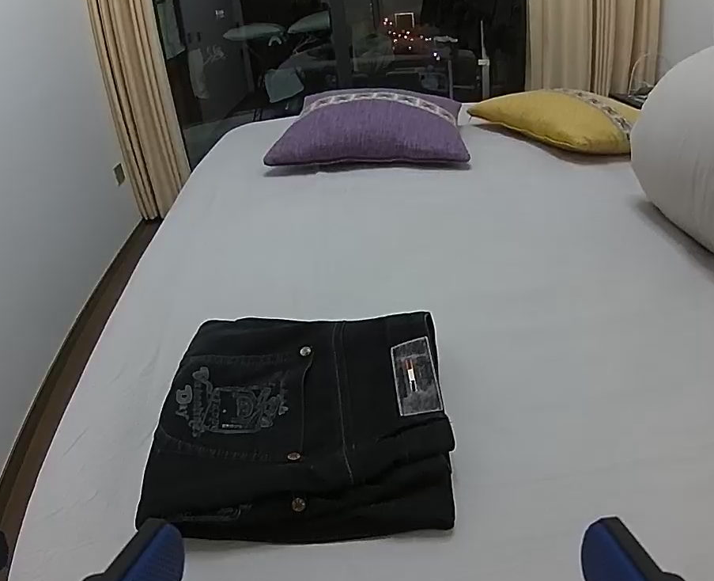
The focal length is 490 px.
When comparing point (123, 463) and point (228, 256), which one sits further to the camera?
point (228, 256)

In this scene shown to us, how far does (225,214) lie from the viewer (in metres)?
0.79

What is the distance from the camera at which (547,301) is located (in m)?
0.51

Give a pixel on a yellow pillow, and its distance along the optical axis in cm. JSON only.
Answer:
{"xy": [554, 120], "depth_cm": 91.8}

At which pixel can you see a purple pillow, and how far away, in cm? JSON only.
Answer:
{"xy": [372, 136], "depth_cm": 90.5}

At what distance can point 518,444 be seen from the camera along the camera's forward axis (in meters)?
0.35

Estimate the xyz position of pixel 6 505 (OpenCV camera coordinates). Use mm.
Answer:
(-1159, 626, 1175)

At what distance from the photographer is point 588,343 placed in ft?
1.45

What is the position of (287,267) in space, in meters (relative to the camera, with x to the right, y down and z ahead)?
(-0.087, -0.030, 0.614)

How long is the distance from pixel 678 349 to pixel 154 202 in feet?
8.78

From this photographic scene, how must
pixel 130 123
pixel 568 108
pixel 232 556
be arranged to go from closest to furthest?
pixel 232 556
pixel 568 108
pixel 130 123

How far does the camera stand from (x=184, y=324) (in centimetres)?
53.3

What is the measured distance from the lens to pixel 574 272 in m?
0.55

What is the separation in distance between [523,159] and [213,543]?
837 mm

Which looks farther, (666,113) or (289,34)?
(289,34)

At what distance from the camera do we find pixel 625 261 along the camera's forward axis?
1.841 feet

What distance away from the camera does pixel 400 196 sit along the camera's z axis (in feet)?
2.50

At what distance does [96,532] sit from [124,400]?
0.15 metres

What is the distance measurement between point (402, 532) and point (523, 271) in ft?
1.17
